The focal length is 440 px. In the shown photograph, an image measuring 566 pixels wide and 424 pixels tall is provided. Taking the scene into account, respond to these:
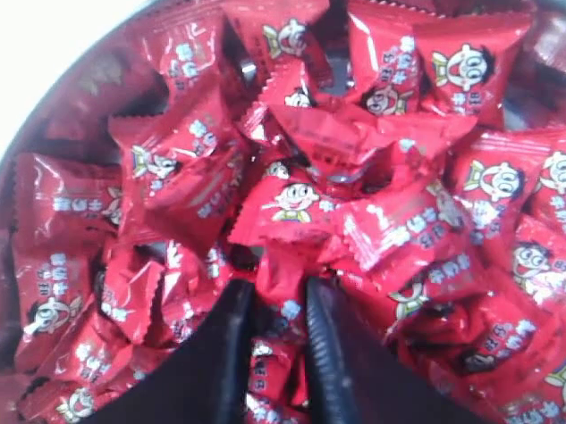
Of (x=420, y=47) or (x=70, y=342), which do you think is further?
(x=70, y=342)

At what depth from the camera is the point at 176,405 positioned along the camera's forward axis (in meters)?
0.06

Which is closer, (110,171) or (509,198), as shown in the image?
(509,198)

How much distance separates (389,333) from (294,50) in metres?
0.09

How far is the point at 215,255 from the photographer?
14.1 cm

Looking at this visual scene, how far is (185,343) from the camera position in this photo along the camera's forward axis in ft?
0.28

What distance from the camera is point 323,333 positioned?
3.52 inches

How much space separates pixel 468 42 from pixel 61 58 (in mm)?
116

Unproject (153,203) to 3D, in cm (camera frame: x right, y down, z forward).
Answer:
(-3.6, -0.3, 12.2)

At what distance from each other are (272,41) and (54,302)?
0.11 metres

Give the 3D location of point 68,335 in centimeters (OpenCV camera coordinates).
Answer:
(-7.0, 4.0, 14.6)

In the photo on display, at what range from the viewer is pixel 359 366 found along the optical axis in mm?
77

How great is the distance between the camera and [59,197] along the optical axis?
0.14m

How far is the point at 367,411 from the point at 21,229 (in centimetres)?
12.3

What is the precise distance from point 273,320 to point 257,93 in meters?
0.07

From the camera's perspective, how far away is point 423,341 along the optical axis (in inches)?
5.32

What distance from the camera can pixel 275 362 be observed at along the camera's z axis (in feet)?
0.47

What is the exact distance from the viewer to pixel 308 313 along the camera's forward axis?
107mm

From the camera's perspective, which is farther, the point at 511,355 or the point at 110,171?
the point at 110,171

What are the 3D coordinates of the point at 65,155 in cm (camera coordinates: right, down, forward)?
(-7.1, -1.9, 14.5)
